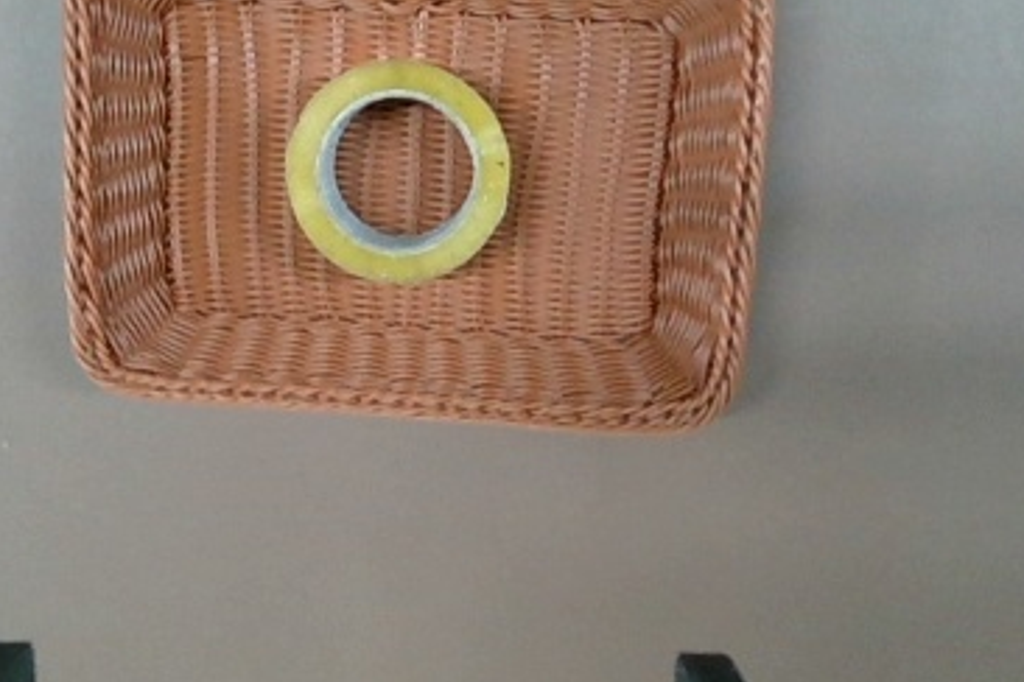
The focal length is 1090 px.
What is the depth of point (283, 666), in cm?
65.3
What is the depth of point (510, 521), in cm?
63.1
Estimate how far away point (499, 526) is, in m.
0.632
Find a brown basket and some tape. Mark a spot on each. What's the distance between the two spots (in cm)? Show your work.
Brown basket: at (619, 46), depth ≈ 57.7 cm
Tape: at (401, 261), depth ≈ 55.8 cm
Offset across the image ≈ 16.3 cm
Depth offset = 57.7 − 55.8 = 1.9 cm
Total distance = √(offset across the image² + depth offset²) = √(16.3² + 1.9²) = 16.4 cm
